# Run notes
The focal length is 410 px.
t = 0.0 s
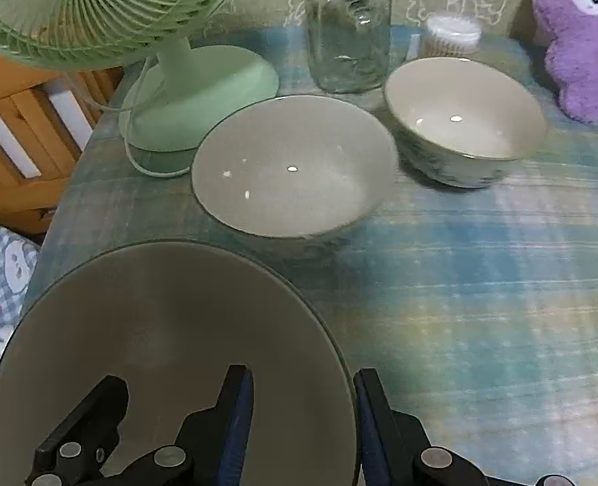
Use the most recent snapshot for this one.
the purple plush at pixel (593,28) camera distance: 30cm.
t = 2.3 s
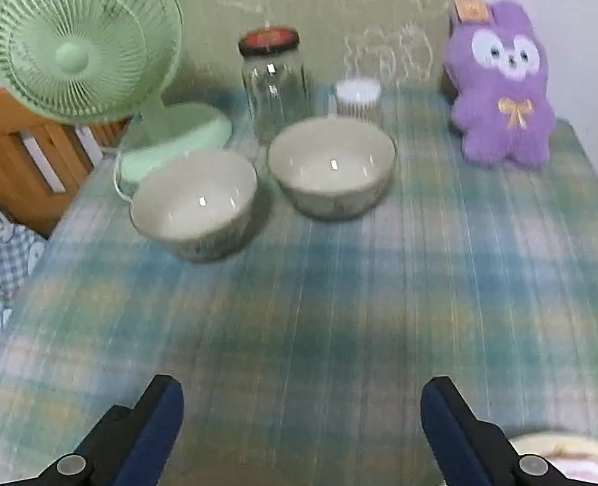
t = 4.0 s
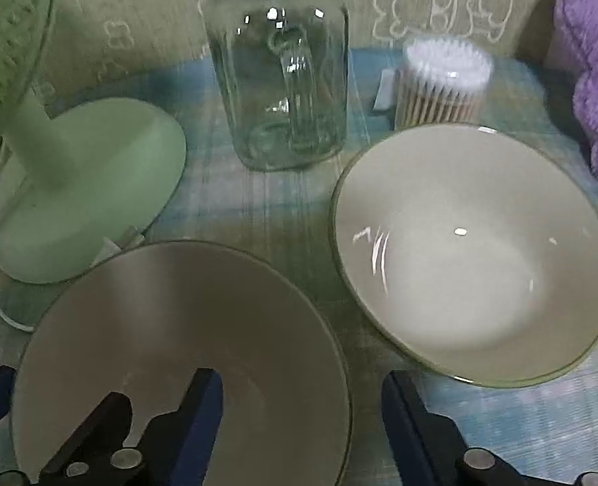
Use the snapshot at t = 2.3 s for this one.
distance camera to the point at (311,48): 55cm.
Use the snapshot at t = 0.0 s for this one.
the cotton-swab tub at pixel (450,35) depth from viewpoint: 33cm.
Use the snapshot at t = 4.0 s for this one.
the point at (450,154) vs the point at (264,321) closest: The point at (264,321).
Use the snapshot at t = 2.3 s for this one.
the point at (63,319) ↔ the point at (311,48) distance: 48cm.
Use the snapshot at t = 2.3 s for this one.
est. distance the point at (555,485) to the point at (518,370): 27cm.
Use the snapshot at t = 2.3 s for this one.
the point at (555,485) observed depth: 6cm.
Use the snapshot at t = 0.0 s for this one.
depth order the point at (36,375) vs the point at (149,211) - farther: The point at (149,211).
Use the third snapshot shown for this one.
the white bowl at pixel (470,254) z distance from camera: 19cm.
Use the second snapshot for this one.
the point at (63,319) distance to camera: 38cm.
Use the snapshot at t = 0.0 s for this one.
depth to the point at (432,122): 31cm.
